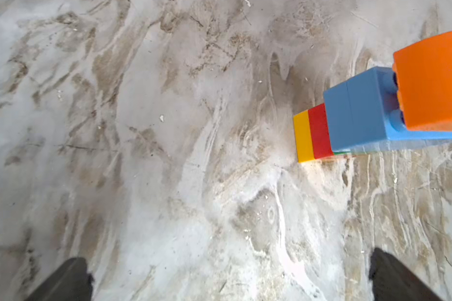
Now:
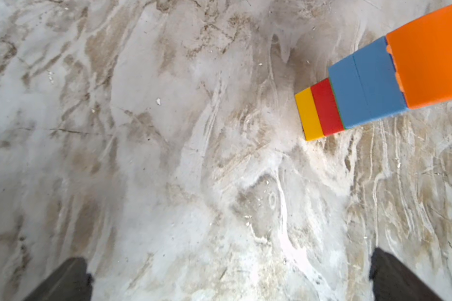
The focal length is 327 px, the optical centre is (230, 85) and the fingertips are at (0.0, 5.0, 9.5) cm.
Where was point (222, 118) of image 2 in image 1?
[223, 134]
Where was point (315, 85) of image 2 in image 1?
[311, 108]
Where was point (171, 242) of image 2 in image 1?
[173, 254]
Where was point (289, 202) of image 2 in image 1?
[287, 217]
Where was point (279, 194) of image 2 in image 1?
[278, 209]
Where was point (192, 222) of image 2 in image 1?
[193, 236]
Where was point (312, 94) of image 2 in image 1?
[308, 117]
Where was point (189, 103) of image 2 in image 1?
[191, 120]
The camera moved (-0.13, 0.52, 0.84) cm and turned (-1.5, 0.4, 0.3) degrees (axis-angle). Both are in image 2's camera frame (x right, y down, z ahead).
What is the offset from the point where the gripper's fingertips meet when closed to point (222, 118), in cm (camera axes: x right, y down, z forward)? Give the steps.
Match in image 1: (223, 134)
Lens distortion: small
Corrected for the turn = (223, 134) rotated by (1.5, -0.4, -0.3) degrees = (221, 125)
Shift in y = 125 - 118 = 7 px, too small to triangulate
Depth ≈ 20.9 cm
Right of the camera = (x - centre x) · depth / focal length = (222 - 230) · 20.9 / 327 = -0.5 cm
Down from the camera = (y - centre y) · depth / focal length = (118 - 85) · 20.9 / 327 = 2.1 cm
Offset = (right, down, depth) - fingertips = (-0.5, 2.1, 20.9) - (0.0, 5.0, 9.5) = (-0.5, -2.9, 11.4) cm
Between the fingers? no
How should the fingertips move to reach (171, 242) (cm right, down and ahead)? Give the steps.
Match in image 1: (173, 254)
Lens distortion: small
Corrected for the turn = (173, 254) rotated by (1.5, -0.4, -0.3) degrees = (172, 244)
Shift in y = 244 - 242 = 2 px, too small to triangulate
Depth ≈ 17.9 cm
Right of the camera ≈ -3.2 cm
Down from the camera ≈ 8.0 cm
Offset = (right, down, depth) - fingertips = (-3.2, 8.0, 17.9) - (0.0, 5.0, 9.5) = (-3.2, 3.0, 8.4) cm
Between the fingers? no
